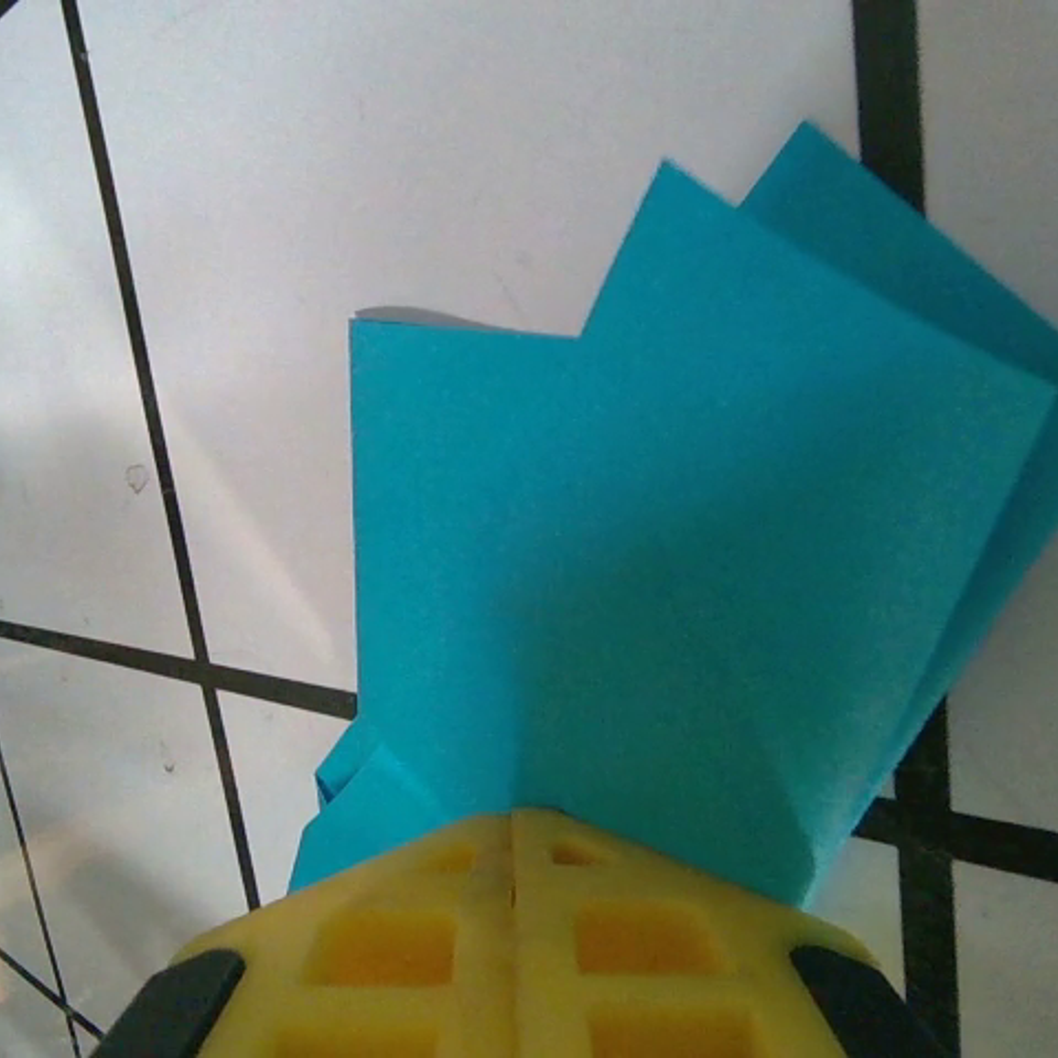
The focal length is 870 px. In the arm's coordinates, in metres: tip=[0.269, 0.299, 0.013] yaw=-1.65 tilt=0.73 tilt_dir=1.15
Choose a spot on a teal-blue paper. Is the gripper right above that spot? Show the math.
Teal-blue paper: pixel (686, 552)
Where the gripper would land: (526, 849)
Offset right in the picture ≈ 0.021 m
Offset up in the picture ≈ 0.038 m
Picture right, in the arm's axes = (cos(yaw), sin(yaw)) = (cos(-1.65), sin(-1.65)) = (-0.079, -0.997)
Picture up, in the arm's axes = (-sin(yaw), cos(yaw)) = (0.997, -0.079)
Move = offset right * picture right + offset up * picture up = 0.021 * (-0.079, -0.997) + 0.038 * (0.997, -0.079) = (0.036, -0.024) m
Goal = tip + move = (0.269, 0.299) + (0.036, -0.024) = (0.305, 0.275) m
Length of the move = sqrt(0.036^2 + (-0.024)^2) = 0.043 m
Lined up (within 0.02 m)? 0.043 >= 0.02, so no
